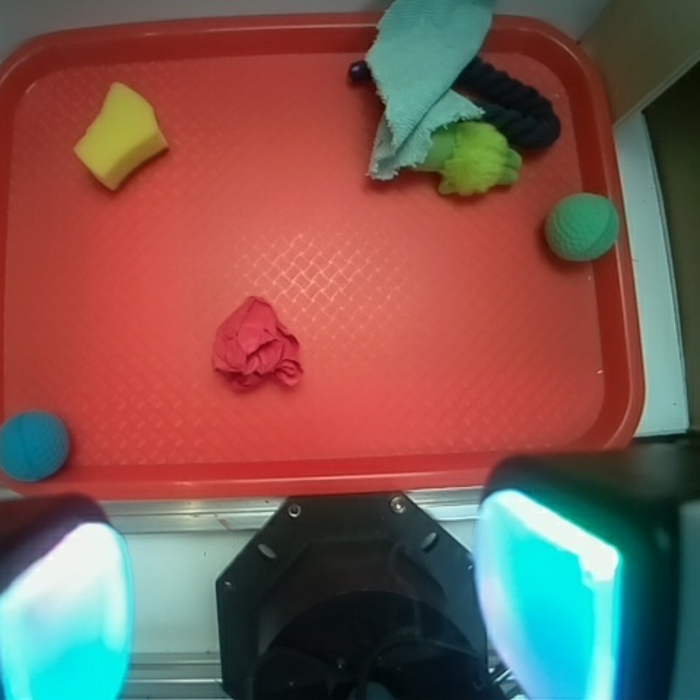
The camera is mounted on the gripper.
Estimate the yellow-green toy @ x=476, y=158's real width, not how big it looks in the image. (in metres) approx. 0.042m
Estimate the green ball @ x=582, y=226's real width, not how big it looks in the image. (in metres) approx. 0.043m
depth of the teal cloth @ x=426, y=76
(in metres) approx. 0.271m
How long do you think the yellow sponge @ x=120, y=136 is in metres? approx. 0.053m
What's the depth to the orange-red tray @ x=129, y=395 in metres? approx. 0.291m
